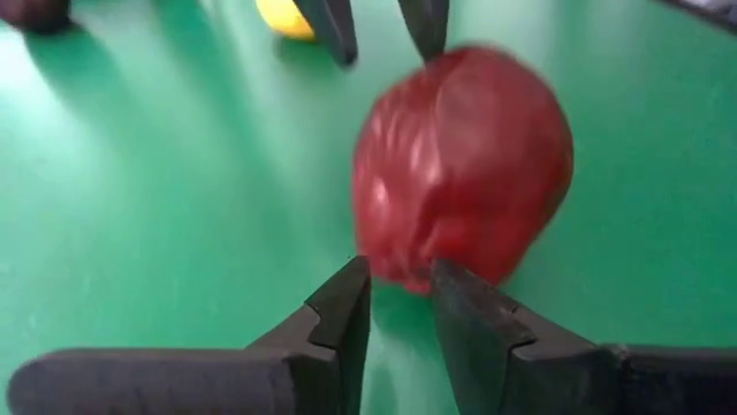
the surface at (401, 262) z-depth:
11.8 cm
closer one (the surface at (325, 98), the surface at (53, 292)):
the surface at (53, 292)
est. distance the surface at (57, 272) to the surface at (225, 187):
8.4 cm
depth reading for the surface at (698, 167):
18.2 cm
